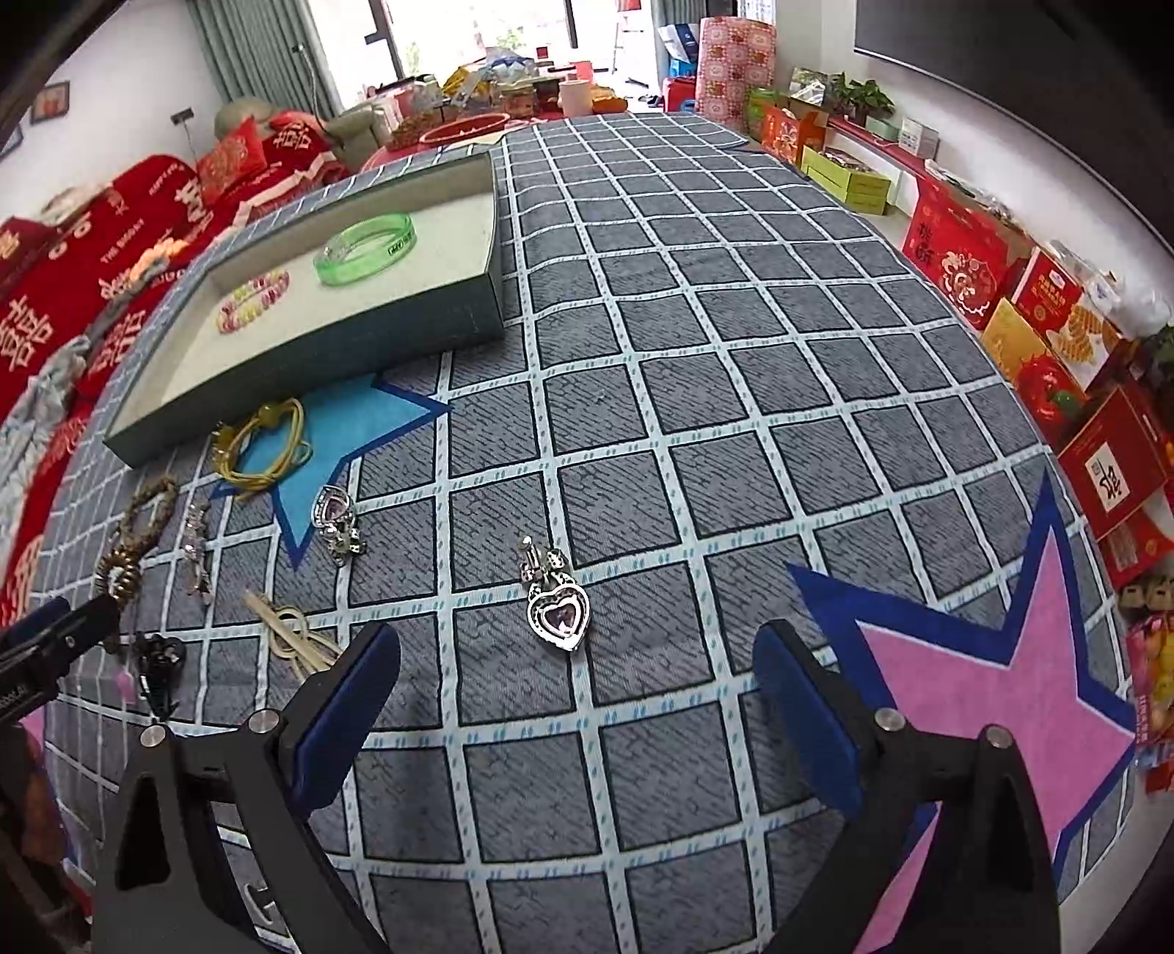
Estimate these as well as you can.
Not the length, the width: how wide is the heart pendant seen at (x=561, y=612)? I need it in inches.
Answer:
I'd estimate 0.7 inches.
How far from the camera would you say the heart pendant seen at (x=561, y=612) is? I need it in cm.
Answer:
Roughly 12.8 centimeters from the viewpoint.
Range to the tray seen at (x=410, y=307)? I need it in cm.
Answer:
It's 16.9 centimeters away.
